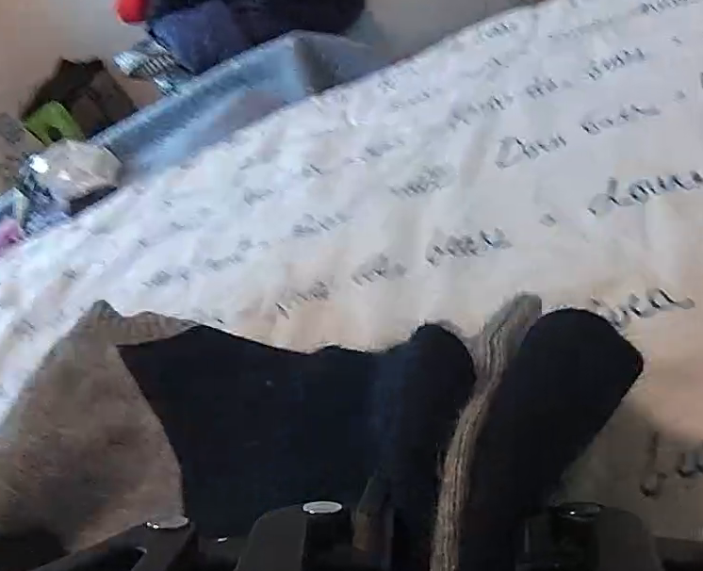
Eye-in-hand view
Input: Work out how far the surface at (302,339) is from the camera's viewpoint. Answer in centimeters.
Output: 29.7 cm, roughly.
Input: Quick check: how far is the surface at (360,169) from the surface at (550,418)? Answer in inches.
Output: Approximately 11.8 in.
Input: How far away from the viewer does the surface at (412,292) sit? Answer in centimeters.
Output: Around 28.2 cm.
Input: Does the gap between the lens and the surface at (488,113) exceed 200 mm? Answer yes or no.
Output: yes
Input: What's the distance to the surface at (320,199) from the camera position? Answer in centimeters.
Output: It's 40.8 cm away.
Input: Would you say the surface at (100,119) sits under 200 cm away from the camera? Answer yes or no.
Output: no
